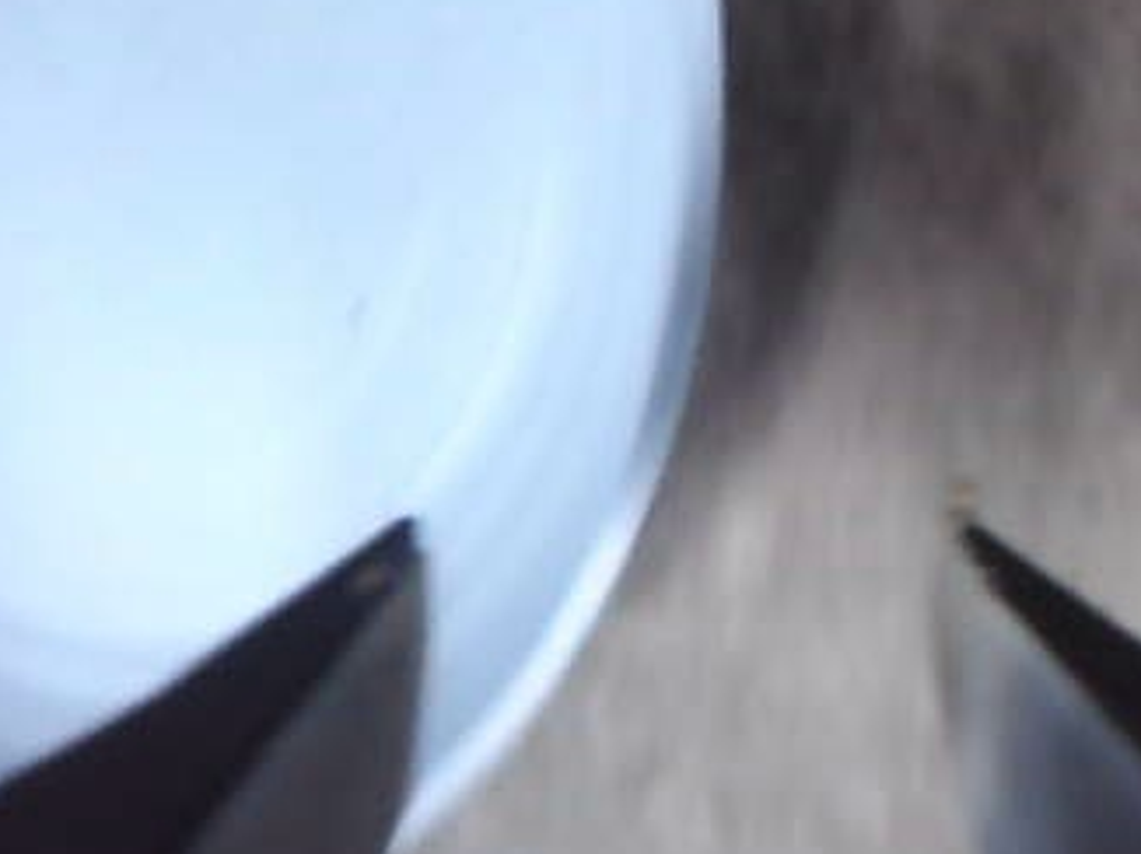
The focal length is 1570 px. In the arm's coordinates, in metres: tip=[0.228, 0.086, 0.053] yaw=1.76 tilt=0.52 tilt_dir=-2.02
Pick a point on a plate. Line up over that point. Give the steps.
Plate: at (64, 117)
Where the gripper would land: (870, 516)
Gap right in the picture ≈ -0.094 m
Gap up in the picture ≈ 0.039 m
Picture right, in the arm's axes = (cos(yaw), sin(yaw)) = (cos(1.76), sin(1.76)) = (-0.188, 0.982)
Picture up, in the arm's axes = (-sin(yaw), cos(yaw)) = (-0.982, -0.188)
Move = gap right × picture right + gap up × picture up = -0.094 × (-0.188, 0.982) + 0.039 × (-0.982, -0.188) = (-0.021, -0.100) m
New position = tip + move = (0.228, 0.086) + (-0.021, -0.100) = (0.207, -0.014) m
Distance to move = √((-0.021)² + (-0.100)²) = 0.102 m
Lined up already (within 0.02 m)? 0.102 ≥ 0.02, so no
